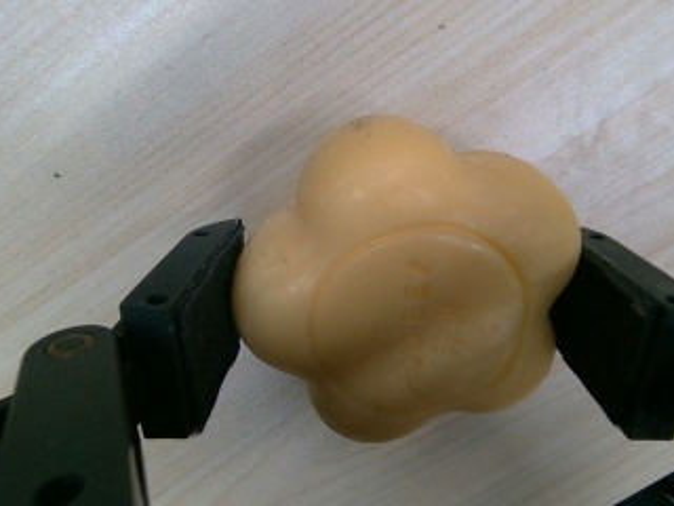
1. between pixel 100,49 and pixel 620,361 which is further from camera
pixel 100,49
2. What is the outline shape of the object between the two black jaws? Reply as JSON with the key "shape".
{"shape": "flower"}
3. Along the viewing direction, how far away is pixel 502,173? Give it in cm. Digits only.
8
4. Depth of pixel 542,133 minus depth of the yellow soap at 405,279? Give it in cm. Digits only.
4
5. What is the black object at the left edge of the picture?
A gripper finger
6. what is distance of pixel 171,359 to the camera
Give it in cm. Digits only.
7
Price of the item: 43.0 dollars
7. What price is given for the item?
43.0 dollars
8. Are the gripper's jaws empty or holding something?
The gripper's jaws are holding something between them.
